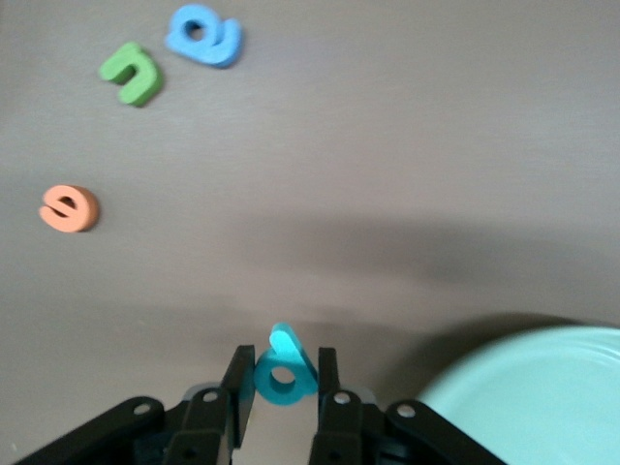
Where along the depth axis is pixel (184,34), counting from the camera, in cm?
18.6 cm
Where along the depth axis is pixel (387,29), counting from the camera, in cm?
18.9 cm
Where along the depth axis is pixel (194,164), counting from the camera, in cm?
20.3 cm
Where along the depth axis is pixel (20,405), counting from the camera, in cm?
23.1 cm
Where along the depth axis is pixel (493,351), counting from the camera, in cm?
19.3 cm
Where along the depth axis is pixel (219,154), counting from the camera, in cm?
20.2 cm
